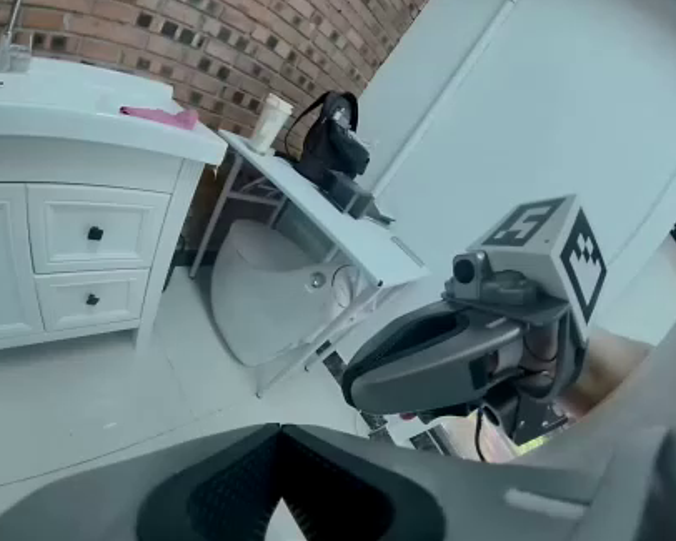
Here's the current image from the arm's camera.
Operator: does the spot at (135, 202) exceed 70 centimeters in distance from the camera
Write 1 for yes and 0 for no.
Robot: 0
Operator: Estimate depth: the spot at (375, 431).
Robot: Somewhere near 127.1 centimeters.
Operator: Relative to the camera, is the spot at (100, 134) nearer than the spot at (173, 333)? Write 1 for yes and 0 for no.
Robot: 1
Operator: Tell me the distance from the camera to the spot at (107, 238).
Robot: I'd estimate 42.1 centimeters.
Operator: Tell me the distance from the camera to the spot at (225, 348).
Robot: Somewhere near 103.6 centimeters.
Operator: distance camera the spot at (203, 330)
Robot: That's 102.7 centimeters.
